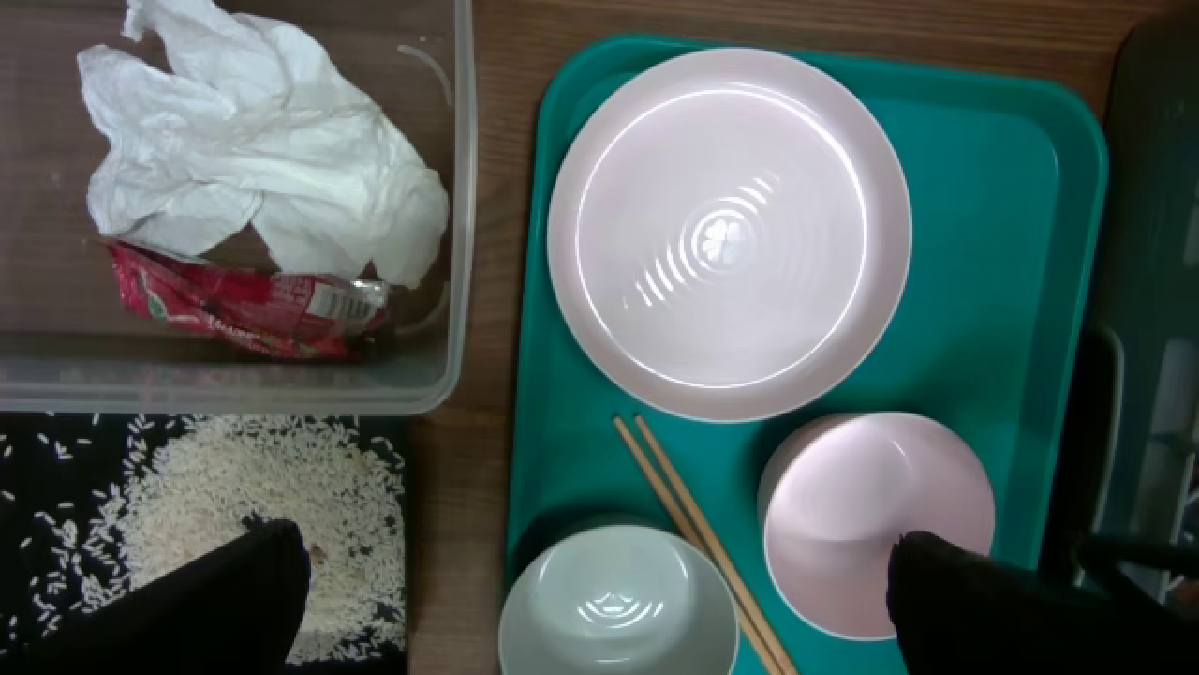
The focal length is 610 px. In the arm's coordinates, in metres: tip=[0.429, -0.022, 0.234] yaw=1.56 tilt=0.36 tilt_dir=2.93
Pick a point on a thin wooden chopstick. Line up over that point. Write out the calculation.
Thin wooden chopstick: at (680, 518)
Where the gripper would land: (565, 357)
Offset right in the picture: about 0.065 m
Offset up in the picture: about -0.089 m
Picture right, in the arm's axes = (cos(yaw), sin(yaw)) = (cos(1.56), sin(1.56)) = (0.011, 1.000)
Picture up, in the arm's axes = (-sin(yaw), cos(yaw)) = (-1.000, 0.011)
Move = offset right * picture right + offset up * picture up = 0.065 * (0.011, 1.000) + (-0.089) * (-1.000, 0.011) = (0.090, 0.064) m
Target = tip + move = (0.429, -0.022) + (0.090, 0.064) = (0.519, 0.042) m
Distance to move = sqrt(0.090^2 + 0.064^2) = 0.110 m
Already lined up (within 0.02 m)? 0.110 >= 0.02, so no
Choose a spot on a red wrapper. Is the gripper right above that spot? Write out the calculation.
Red wrapper: at (289, 315)
Where the gripper would land: (565, 357)
Offset right in the picture: about -0.136 m
Offset up in the picture: about 0.023 m
Picture right, in the arm's axes = (cos(yaw), sin(yaw)) = (cos(1.56), sin(1.56)) = (0.011, 1.000)
Picture up, in the arm's axes = (-sin(yaw), cos(yaw)) = (-1.000, 0.011)
Move = offset right * picture right + offset up * picture up = -0.136 * (0.011, 1.000) + 0.023 * (-1.000, 0.011) = (-0.024, -0.136) m
Target = tip + move = (0.429, -0.022) + (-0.024, -0.136) = (0.405, -0.158) m
Distance to move = sqrt((-0.024)^2 + (-0.136)^2) = 0.138 m
Lined up (within 0.02 m)? 0.138 >= 0.02, so no
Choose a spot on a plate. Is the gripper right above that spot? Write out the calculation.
Plate: at (731, 233)
Where the gripper would land: (565, 357)
Offset right in the picture: about 0.087 m
Offset up in the picture: about 0.068 m
Picture right, in the arm's axes = (cos(yaw), sin(yaw)) = (cos(1.56), sin(1.56)) = (0.011, 1.000)
Picture up, in the arm's axes = (-sin(yaw), cos(yaw)) = (-1.000, 0.011)
Move = offset right * picture right + offset up * picture up = 0.087 * (0.011, 1.000) + 0.068 * (-1.000, 0.011) = (-0.067, 0.088) m
Target = tip + move = (0.429, -0.022) + (-0.067, 0.088) = (0.362, 0.066) m
Distance to move = sqrt((-0.067)^2 + 0.088^2) = 0.111 m
Lined up (within 0.02 m)? 0.111 >= 0.02, so no
